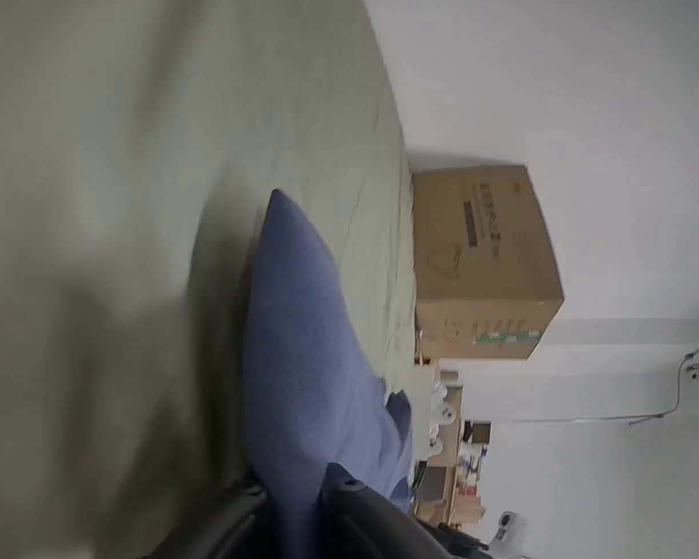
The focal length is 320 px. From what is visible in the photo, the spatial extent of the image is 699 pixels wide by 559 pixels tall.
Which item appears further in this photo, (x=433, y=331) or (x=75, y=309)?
(x=433, y=331)

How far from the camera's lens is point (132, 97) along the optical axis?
0.265 feet

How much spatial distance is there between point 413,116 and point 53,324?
1.25 meters

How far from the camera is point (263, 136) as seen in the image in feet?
0.54

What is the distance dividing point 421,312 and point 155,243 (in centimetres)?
103.6

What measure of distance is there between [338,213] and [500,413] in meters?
3.21

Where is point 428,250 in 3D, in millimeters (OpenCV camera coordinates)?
(272, -103, 1111)

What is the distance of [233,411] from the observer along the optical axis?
125 mm

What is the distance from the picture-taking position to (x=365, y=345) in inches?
13.86

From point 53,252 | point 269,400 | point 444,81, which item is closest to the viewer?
point 53,252

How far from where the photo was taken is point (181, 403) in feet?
0.32

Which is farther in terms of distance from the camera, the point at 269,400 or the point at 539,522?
the point at 539,522

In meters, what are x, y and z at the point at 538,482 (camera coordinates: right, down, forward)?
(1.975, 1.867, 2.454)

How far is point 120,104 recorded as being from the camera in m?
0.08

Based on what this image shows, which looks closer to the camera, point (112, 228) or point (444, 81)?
point (112, 228)

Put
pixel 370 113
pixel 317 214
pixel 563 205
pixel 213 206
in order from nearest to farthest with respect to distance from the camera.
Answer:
1. pixel 213 206
2. pixel 317 214
3. pixel 370 113
4. pixel 563 205

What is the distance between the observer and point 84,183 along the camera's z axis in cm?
6.6

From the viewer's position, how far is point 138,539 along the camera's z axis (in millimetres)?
65

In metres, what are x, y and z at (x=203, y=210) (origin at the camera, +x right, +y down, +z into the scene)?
(-0.055, -0.028, 0.116)

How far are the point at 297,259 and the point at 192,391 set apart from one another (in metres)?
0.06

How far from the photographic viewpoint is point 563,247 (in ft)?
5.09

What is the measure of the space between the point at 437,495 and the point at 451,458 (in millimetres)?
766

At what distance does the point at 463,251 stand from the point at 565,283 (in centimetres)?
123.8
